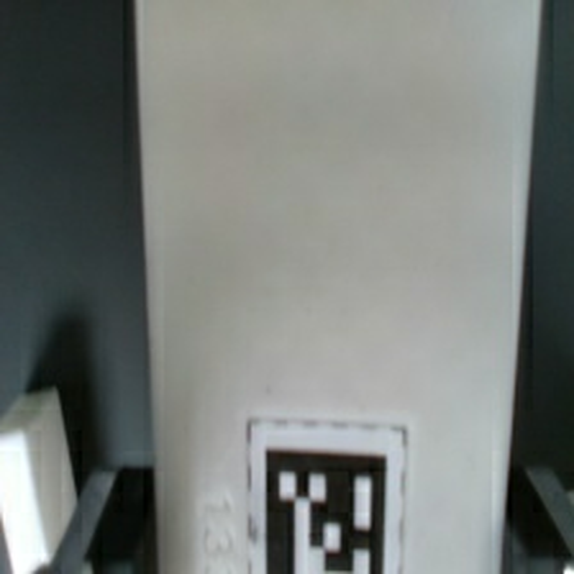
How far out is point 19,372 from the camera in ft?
0.721

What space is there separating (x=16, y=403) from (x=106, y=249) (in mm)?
64

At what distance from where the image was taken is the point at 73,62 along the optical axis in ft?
0.640

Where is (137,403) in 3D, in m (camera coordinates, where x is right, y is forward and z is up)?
(-0.085, 0.225, -0.038)

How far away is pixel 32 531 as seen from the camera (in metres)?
0.196

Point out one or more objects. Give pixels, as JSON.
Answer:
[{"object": "panel", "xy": [321, 231]}]

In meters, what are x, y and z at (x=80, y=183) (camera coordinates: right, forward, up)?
(-0.106, 0.205, 0.028)

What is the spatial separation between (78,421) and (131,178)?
8.4 centimetres

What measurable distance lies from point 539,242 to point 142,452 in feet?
0.743

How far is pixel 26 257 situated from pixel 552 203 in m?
0.274

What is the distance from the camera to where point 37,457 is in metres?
0.197

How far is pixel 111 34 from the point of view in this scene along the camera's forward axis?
0.637 ft

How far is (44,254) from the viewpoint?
0.688 feet

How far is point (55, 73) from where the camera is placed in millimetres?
196

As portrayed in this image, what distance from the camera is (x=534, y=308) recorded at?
0.726ft
